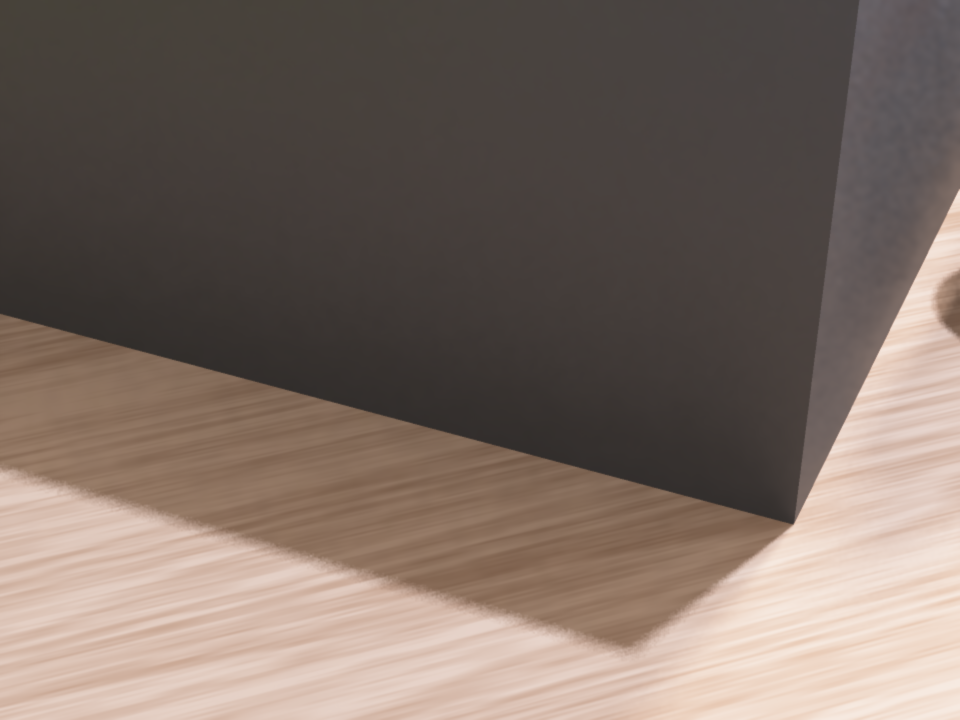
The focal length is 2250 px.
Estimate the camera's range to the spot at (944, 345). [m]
0.824 m.

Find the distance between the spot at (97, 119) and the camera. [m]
0.762 m.

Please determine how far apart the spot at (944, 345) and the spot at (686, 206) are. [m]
0.178 m.

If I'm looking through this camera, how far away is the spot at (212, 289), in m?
0.782 m.

